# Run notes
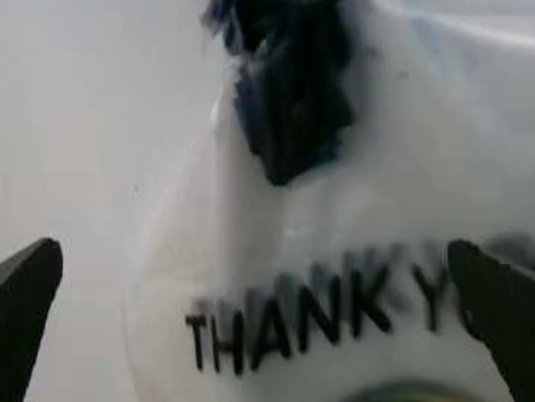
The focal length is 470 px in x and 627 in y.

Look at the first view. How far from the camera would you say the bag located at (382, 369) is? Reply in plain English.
I'd say 0.207m.
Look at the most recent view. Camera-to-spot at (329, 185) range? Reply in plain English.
Close to 0.206m.
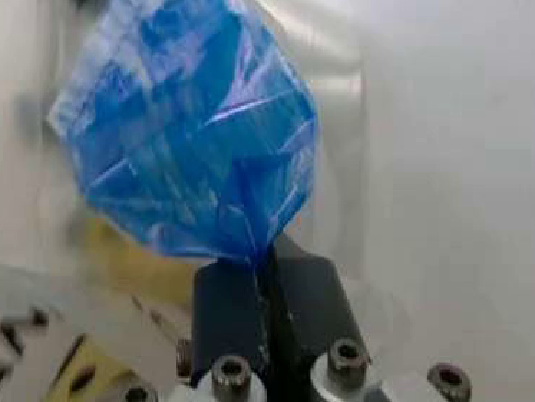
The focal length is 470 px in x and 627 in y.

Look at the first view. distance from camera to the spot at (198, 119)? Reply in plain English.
That's 0.239m.
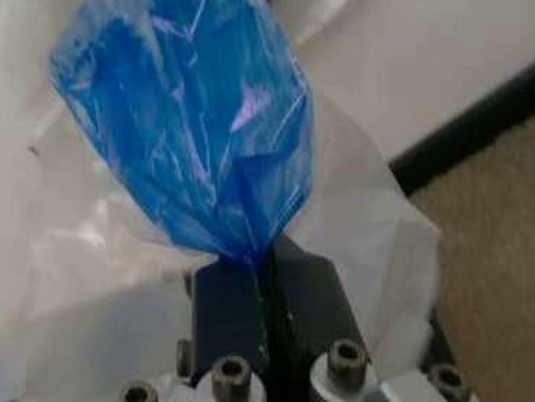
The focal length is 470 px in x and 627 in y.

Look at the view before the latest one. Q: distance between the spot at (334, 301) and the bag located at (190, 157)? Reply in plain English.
The distance is about 0.044m.
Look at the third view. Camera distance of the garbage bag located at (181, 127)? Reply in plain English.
It's about 0.116m away.
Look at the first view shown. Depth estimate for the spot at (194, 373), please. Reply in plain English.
About 0.249m from the camera.
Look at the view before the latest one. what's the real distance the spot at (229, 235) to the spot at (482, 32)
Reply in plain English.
It comes to 0.217m.
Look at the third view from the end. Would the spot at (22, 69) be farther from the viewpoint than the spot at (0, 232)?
Nope
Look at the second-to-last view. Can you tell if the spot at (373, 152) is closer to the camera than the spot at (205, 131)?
Nope
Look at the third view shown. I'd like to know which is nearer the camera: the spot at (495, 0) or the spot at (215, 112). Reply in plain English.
The spot at (215, 112) is closest.
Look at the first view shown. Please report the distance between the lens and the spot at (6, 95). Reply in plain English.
Depth: 0.311m.
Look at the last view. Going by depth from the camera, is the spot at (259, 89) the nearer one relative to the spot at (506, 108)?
Yep
